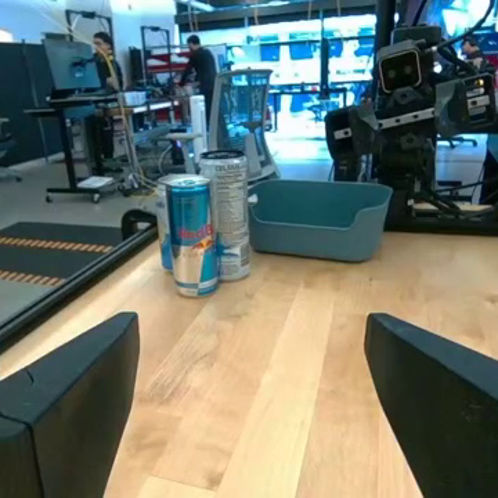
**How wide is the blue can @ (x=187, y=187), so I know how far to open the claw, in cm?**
5.6 cm

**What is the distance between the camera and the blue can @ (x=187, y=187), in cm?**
52.5 cm

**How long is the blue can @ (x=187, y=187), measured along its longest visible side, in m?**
0.152 m

